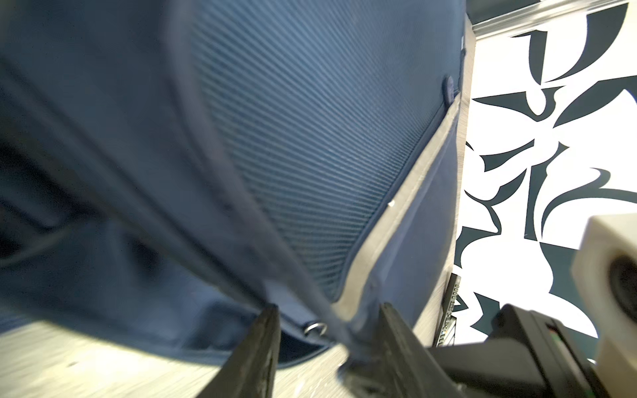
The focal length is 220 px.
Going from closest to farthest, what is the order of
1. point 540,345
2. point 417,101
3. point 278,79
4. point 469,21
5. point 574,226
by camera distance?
point 278,79, point 540,345, point 417,101, point 574,226, point 469,21

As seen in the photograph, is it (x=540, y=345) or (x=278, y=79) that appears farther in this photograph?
(x=540, y=345)

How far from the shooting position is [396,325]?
0.249ft

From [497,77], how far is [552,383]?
0.695 metres

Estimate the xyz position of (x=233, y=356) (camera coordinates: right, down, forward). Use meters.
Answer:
(-0.029, 0.048, 0.070)

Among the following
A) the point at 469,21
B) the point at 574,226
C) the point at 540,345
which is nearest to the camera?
the point at 540,345

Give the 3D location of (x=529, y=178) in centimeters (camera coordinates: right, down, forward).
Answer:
(49.7, -3.2, 53.5)

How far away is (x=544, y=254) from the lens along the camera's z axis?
1.707ft

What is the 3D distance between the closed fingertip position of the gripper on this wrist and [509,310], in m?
0.102

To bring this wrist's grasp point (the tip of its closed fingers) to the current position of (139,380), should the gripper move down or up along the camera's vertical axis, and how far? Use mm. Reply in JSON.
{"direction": "down", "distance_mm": 50}

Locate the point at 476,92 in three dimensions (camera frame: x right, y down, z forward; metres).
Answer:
(0.416, -0.255, 0.604)

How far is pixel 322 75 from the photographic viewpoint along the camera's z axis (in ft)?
0.257

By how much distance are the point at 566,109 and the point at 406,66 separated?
61.5 centimetres

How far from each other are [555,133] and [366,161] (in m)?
0.655

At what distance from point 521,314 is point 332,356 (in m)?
0.206

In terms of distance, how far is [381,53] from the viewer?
10.5 centimetres

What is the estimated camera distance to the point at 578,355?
0.099 metres

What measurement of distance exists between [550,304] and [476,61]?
23.27 inches

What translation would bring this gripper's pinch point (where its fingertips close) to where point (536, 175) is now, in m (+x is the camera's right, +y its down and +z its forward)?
(0.505, -0.089, 0.431)

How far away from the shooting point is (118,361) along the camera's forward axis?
12.0cm

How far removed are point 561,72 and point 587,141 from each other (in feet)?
0.506

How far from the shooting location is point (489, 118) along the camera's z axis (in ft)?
1.919

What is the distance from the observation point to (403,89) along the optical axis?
12.7 centimetres

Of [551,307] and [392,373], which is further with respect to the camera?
[551,307]

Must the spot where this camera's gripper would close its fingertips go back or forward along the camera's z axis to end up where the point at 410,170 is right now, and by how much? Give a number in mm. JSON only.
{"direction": "forward", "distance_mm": 40}

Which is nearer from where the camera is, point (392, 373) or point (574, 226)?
point (392, 373)

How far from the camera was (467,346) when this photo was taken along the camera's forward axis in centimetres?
9.9
